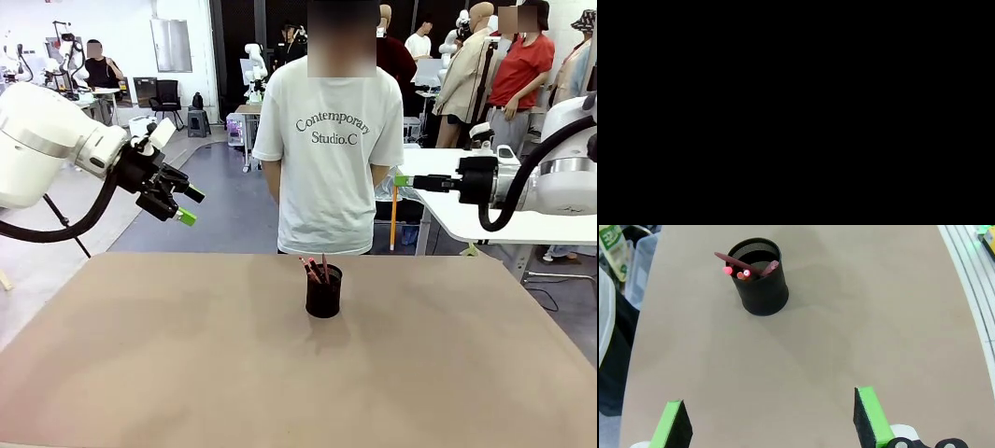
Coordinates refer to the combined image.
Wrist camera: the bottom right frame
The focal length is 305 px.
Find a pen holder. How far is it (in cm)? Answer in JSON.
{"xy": [764, 293], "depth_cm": 45.3}
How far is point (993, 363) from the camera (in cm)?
51.0
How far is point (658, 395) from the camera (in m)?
0.471
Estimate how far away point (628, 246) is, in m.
1.819
